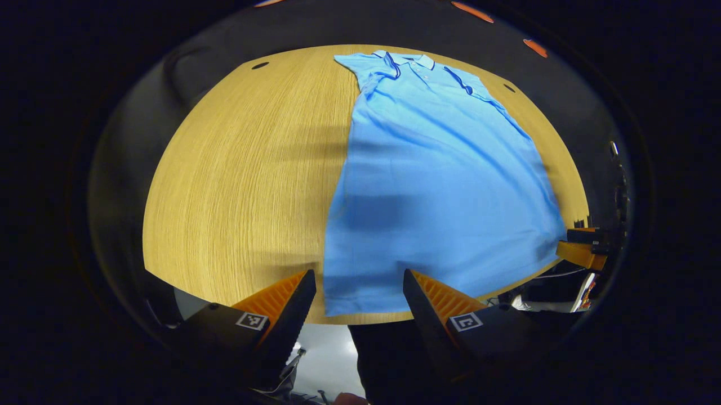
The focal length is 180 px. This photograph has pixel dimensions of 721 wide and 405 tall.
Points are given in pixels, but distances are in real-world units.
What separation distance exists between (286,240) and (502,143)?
35.4 cm

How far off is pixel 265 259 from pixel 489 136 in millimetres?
367

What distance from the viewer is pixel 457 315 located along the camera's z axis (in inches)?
2.66

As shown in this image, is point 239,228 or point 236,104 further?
point 236,104

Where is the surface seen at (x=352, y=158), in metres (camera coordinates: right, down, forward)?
(-0.008, -0.060, 0.192)

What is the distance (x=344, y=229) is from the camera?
168 millimetres

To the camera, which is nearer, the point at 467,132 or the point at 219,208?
the point at 219,208

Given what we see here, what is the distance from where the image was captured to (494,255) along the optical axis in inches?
6.25

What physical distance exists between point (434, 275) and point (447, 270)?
15 mm

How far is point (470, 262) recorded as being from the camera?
0.515 feet

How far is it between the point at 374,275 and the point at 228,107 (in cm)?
42.3

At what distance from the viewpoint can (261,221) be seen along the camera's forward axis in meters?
0.173

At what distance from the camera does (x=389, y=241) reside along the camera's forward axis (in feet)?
0.540

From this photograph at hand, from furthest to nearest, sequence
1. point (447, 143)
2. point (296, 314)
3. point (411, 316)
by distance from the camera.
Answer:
1. point (447, 143)
2. point (411, 316)
3. point (296, 314)

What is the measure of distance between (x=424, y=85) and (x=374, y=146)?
0.229 m

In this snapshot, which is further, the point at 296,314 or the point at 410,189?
the point at 410,189

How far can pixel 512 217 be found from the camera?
0.173 metres

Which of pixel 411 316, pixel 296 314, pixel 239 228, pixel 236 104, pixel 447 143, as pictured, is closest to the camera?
pixel 296 314

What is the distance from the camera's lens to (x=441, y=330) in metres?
0.065

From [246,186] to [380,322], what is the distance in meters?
0.226

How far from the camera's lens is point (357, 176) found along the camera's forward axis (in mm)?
186

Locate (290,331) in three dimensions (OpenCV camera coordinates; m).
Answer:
(-0.041, 0.084, 0.076)

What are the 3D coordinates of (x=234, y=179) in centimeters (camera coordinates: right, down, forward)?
(-15.9, -4.0, 18.7)
